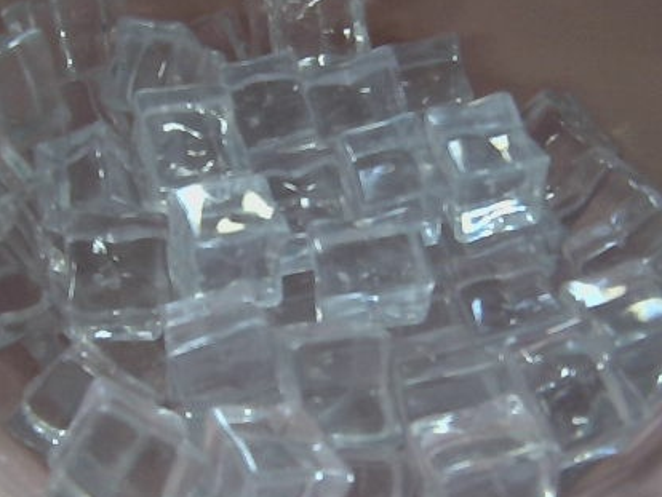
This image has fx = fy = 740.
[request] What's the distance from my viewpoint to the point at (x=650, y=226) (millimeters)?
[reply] 178mm
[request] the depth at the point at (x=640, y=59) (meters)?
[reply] 0.197m
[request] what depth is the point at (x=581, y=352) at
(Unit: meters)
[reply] 0.155m
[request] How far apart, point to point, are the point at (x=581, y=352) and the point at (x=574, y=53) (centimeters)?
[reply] 9.1cm
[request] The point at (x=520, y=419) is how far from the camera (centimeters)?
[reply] 14.1cm
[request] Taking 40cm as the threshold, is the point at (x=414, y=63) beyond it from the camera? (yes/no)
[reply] No
